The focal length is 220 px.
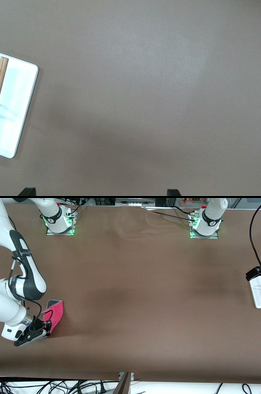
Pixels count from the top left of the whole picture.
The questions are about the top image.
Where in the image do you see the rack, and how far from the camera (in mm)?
(3, 107), 520 mm

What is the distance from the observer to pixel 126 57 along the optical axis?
0.508 m

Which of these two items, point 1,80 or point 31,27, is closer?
point 1,80

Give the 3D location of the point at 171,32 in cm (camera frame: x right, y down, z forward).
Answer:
(9.0, -14.3, 50.2)

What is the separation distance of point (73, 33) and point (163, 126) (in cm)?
29.7

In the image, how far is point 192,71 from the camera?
50.6 cm

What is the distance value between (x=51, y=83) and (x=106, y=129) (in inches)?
6.61

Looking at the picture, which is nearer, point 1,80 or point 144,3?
point 1,80

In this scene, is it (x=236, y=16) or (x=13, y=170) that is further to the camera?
(x=13, y=170)

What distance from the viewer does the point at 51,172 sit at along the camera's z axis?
1.743 feet

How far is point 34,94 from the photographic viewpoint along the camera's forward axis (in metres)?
0.519

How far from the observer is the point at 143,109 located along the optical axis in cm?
51.5

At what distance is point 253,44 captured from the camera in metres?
0.499

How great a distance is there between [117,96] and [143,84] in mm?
65

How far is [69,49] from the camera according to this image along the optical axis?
0.509 meters

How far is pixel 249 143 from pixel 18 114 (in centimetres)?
54.8

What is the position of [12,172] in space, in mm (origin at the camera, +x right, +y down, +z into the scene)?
(-301, 190, 534)

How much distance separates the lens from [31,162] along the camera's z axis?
531 mm
